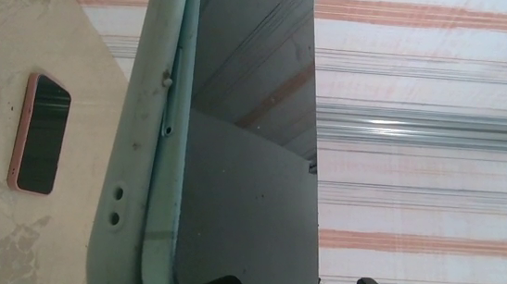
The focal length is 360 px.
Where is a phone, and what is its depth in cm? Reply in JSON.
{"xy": [45, 110], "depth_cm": 45.9}
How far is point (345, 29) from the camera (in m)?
0.557
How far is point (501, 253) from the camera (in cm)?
72.6
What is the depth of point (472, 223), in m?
0.745
